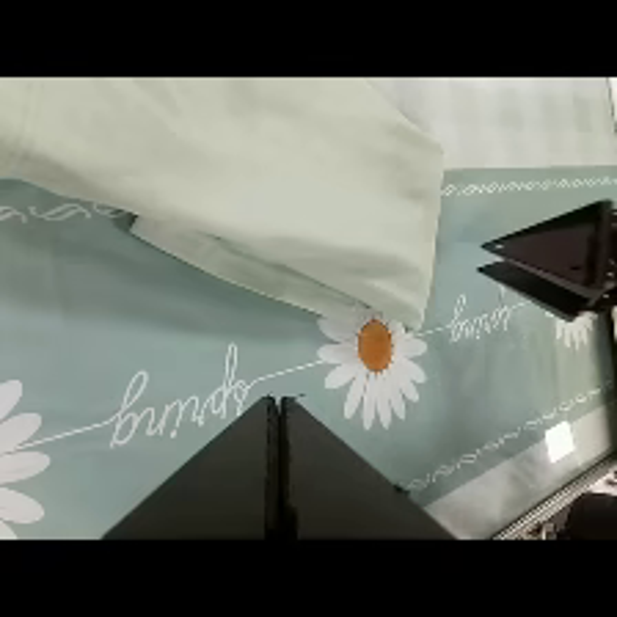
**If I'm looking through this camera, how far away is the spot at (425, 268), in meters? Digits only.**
0.541

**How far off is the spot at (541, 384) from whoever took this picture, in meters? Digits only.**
0.639

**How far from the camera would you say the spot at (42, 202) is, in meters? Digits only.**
0.342

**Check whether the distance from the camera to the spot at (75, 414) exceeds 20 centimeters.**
Yes

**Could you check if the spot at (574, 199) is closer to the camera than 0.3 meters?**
No

